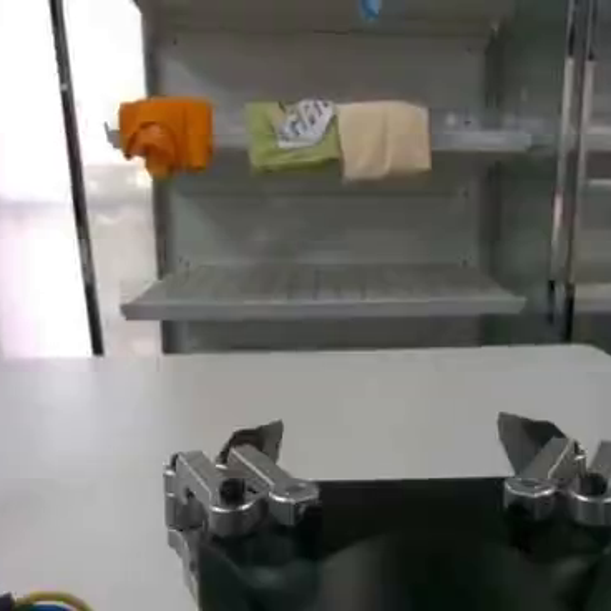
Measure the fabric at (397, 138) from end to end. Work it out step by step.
Physical span ≈ 18.7 cm
Opposite edges: (341, 142), (429, 136)
Span in the image = √((429 - 341)² + (142 - 136)²) = 88 px
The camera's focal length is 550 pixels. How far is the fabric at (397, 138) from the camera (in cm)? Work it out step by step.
Distance = focal length × physical span / span in the image = 550 × 18.7 / 88 = 116.9 cm
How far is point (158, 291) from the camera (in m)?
1.301
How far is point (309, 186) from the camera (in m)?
1.537
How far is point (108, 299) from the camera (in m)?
1.295
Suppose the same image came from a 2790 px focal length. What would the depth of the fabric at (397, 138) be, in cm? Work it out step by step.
Distance = focal length × physical span / span in the image = 2790 × 18.7 / 88 = 592.9 cm
